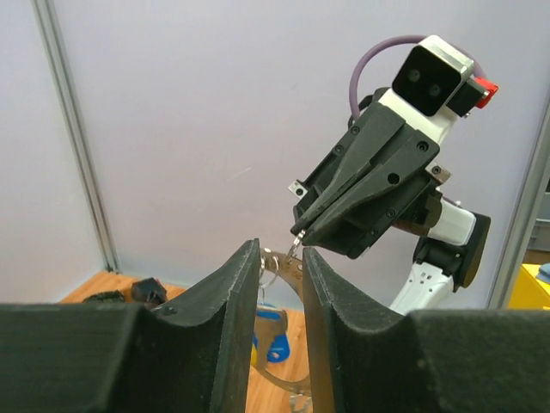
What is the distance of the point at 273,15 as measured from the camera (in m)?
0.62

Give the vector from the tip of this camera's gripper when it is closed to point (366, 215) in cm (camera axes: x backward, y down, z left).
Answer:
(-9.0, -1.4, -6.2)

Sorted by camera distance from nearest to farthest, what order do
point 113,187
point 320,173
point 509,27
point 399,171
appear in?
point 399,171 < point 320,173 < point 509,27 < point 113,187

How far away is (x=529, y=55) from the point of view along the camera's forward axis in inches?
21.21

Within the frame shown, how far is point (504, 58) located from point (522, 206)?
264mm

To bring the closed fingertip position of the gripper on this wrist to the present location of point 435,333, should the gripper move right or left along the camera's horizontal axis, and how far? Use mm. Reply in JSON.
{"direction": "right", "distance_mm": 16}

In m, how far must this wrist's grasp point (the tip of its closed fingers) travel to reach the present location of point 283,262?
0.04

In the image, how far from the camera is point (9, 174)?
0.72 metres

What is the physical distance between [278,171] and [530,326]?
28.49 inches

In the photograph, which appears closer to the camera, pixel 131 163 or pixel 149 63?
pixel 149 63

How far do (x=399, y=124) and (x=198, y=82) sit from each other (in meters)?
0.59

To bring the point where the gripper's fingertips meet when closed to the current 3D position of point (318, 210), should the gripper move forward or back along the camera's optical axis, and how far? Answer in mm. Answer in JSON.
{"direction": "forward", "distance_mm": 44}

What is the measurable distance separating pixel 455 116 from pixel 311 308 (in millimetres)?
214

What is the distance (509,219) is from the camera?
64.5 cm

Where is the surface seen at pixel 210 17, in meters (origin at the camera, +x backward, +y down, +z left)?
(-0.660, -0.380, 0.138)

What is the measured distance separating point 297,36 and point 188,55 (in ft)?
0.79

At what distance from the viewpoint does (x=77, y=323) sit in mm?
34

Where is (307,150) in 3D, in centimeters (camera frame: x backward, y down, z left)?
(-71.2, -12.6, -5.7)

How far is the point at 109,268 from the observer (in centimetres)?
101.6

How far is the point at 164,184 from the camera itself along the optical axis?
0.86 meters

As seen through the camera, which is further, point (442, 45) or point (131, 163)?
point (131, 163)

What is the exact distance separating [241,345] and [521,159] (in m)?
0.69

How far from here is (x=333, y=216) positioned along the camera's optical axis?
0.633 ft

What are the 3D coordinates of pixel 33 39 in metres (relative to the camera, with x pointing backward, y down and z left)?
(-0.741, -0.380, 0.550)

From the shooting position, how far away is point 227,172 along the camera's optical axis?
789mm

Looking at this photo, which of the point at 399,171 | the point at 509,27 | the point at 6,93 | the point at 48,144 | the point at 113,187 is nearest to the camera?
the point at 399,171

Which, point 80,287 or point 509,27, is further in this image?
point 80,287
